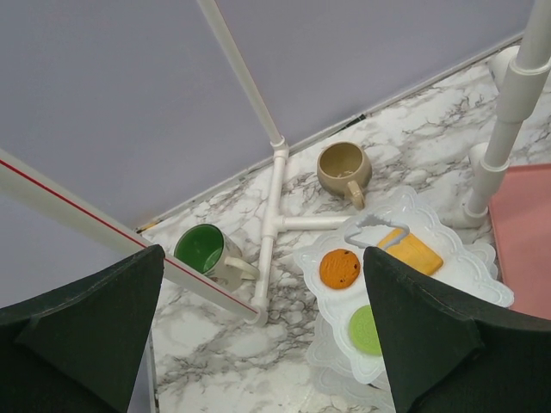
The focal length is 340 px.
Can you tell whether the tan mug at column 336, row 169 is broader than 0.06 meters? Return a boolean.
True

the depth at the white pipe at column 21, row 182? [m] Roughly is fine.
Roughly 0.21 meters

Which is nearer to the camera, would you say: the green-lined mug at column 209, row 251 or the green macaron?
The green macaron

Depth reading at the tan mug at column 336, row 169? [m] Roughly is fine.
Roughly 0.66 meters

